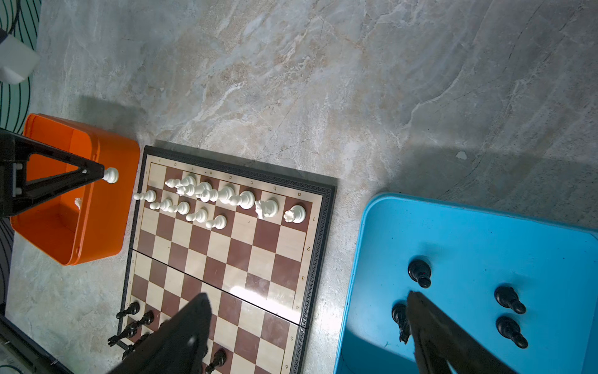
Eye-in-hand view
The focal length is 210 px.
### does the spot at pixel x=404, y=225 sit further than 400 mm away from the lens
no

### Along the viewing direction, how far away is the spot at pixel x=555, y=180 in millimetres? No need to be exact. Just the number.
176

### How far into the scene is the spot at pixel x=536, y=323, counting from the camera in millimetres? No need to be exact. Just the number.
176

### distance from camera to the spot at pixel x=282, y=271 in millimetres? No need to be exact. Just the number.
237

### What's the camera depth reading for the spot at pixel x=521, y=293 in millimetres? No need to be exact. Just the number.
180

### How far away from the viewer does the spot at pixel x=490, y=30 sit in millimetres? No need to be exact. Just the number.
192

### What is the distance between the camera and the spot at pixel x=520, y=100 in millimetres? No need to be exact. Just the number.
184

